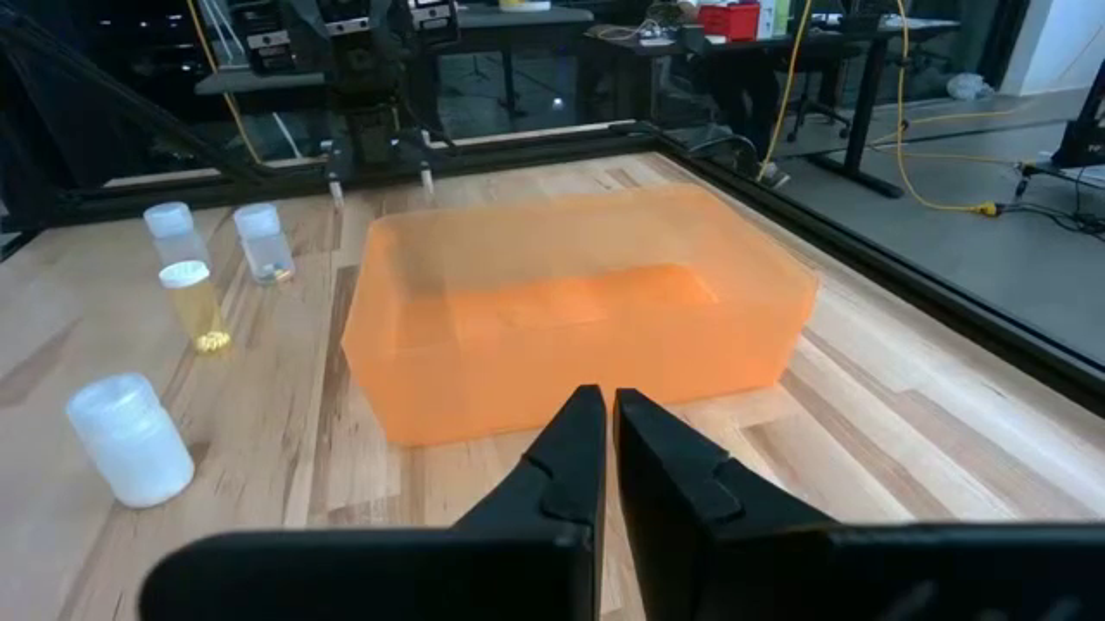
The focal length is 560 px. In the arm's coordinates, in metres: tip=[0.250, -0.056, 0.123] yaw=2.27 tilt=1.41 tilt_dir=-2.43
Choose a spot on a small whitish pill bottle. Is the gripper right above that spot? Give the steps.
Small whitish pill bottle: pixel (121, 420)
Spot straight below the gripper: below the image
Error right in the image: about -0.218 m
Error up in the image: about 0.108 m
Image right, in the arm's axes = (cos(yaw), sin(yaw)) = (cos(2.27), sin(2.27)) = (-0.644, 0.765)
Image up, in the arm's axes = (-sin(yaw), cos(yaw)) = (-0.765, -0.644)
Move = error right * image right + error up * image up = -0.218 * (-0.644, 0.765) + 0.108 * (-0.765, -0.644) = (0.058, -0.236) m
Goal = tip + move = (0.250, -0.056) + (0.058, -0.236) = (0.308, -0.292) m
Distance to move = sqrt(0.058^2 + (-0.236)^2) = 0.243 m
Lined up (within 0.02 m)? 0.243 >= 0.02, so no
